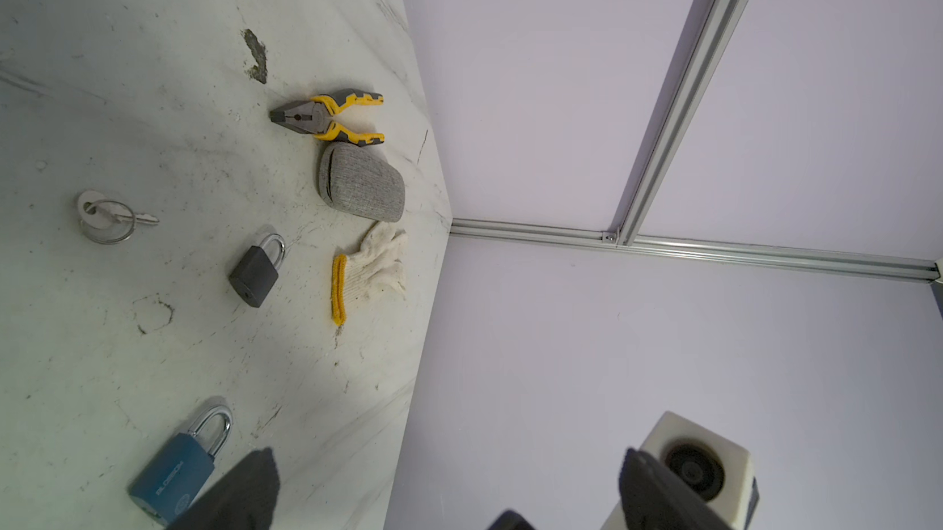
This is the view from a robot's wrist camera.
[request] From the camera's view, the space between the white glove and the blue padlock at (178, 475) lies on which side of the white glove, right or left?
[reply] left
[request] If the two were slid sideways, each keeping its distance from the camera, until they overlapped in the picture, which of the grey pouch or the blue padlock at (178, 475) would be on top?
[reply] the blue padlock
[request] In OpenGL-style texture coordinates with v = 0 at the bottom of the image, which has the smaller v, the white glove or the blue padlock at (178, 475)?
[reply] the blue padlock
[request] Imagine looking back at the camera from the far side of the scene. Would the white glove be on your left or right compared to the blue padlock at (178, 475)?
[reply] left
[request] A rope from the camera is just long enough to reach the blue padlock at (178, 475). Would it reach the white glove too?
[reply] no
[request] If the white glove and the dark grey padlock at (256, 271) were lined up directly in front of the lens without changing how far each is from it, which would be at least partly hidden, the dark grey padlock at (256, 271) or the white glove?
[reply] the white glove
